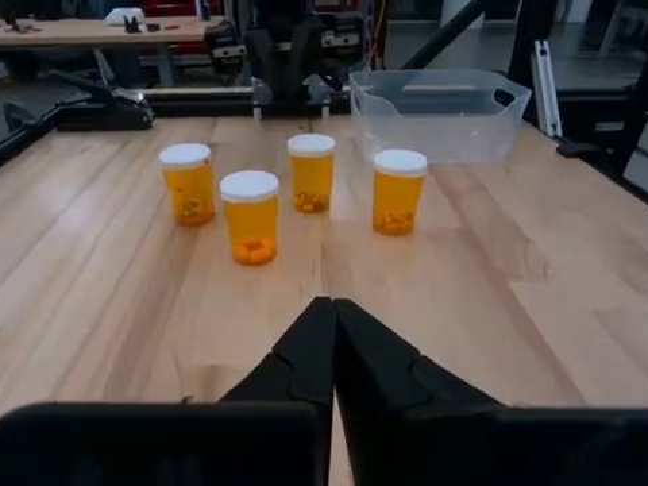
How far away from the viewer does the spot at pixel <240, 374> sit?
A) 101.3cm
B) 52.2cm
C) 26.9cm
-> C)
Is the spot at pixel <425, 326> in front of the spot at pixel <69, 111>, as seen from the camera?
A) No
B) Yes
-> B)
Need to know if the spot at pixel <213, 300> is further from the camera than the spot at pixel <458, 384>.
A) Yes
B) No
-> A)
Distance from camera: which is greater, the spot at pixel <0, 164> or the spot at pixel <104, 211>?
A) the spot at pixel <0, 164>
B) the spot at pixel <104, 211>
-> A)
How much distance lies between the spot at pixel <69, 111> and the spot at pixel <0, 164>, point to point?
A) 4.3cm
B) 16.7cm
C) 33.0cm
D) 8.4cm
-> B)
